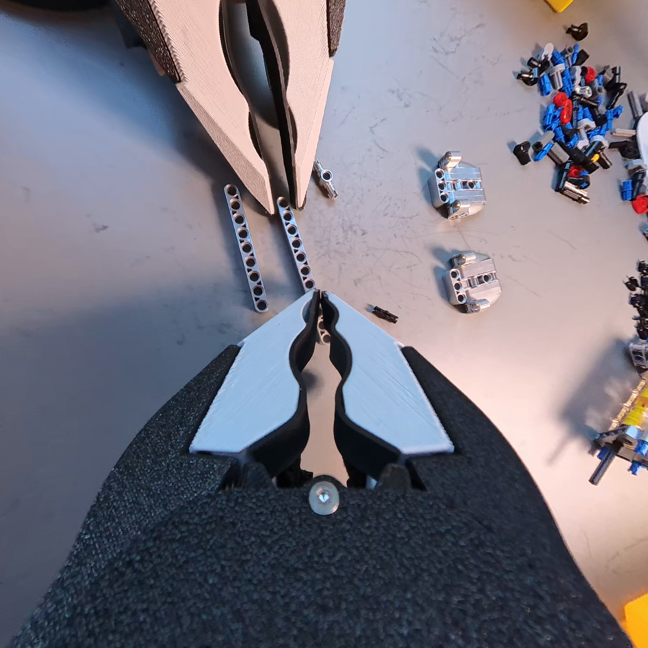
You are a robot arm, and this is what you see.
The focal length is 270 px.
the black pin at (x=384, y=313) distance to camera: 166 mm
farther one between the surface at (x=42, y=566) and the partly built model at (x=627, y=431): The partly built model at (x=627, y=431)
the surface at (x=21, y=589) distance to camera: 119 mm
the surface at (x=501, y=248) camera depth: 197 mm
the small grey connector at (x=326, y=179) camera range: 166 mm
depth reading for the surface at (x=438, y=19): 198 mm
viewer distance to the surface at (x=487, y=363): 187 mm
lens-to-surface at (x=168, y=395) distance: 139 mm
